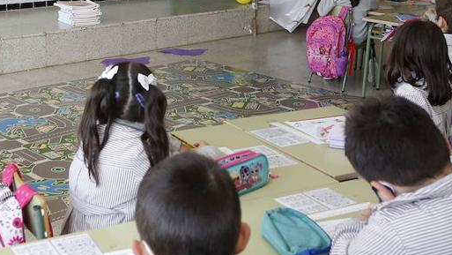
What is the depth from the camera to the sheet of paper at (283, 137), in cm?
265.2
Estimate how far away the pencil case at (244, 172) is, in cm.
216.0
